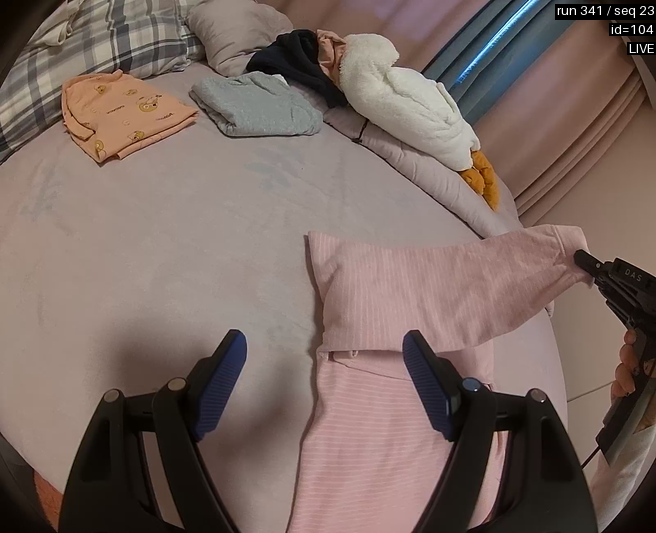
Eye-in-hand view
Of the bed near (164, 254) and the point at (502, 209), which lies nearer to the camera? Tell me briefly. The bed near (164, 254).
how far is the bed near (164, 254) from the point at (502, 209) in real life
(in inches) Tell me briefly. Roughly 46.5 inches in a straight line.
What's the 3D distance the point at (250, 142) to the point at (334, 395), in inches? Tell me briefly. About 14.4 inches, straight-line.
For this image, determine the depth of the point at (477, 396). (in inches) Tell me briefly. Approximately 2.5 inches.
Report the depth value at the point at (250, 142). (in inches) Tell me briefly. The point at (250, 142) sits about 13.7 inches away.
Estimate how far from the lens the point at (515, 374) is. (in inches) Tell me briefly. I'd say 15.1 inches.
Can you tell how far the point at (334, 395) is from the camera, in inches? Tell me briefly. It's roughly 8.0 inches from the lens.
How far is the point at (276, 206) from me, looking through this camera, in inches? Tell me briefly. It's 11.8 inches away.
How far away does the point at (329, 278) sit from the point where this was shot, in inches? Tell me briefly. 10.4 inches from the camera.
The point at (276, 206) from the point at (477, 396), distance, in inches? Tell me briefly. It comes to 11.3 inches.
